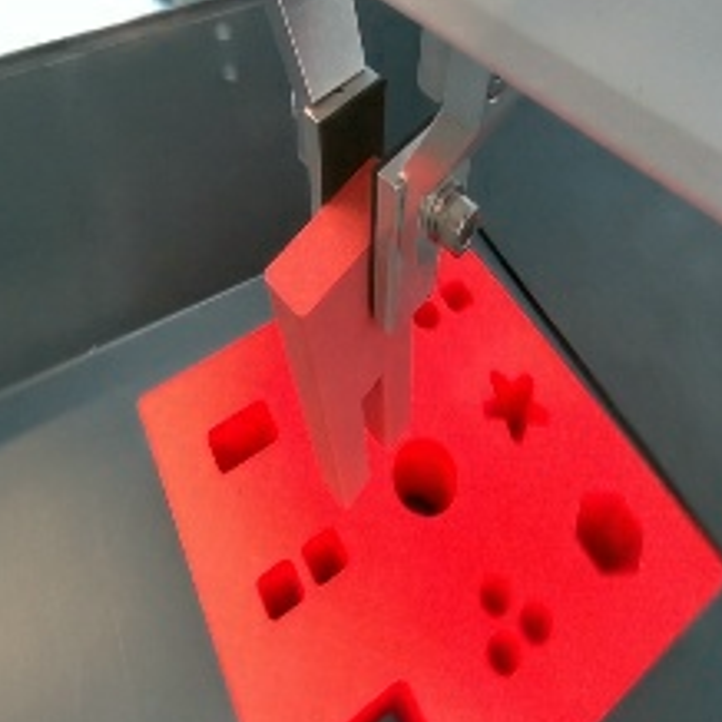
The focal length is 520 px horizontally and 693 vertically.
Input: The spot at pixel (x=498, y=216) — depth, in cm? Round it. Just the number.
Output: 43
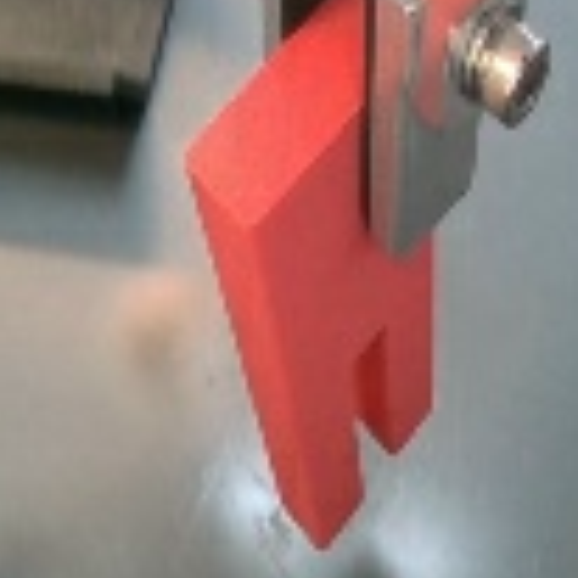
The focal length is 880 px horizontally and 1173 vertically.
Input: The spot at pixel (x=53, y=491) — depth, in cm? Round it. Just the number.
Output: 27
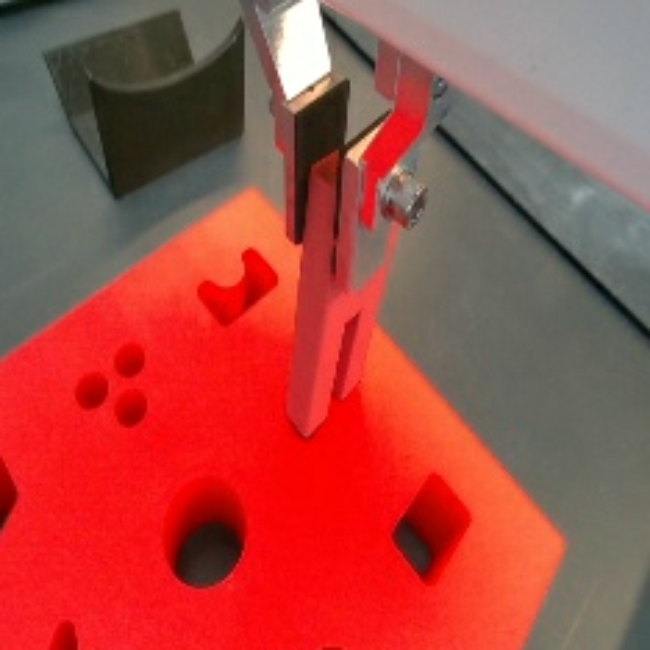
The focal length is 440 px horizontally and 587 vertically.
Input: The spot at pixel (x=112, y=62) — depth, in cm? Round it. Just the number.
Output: 36
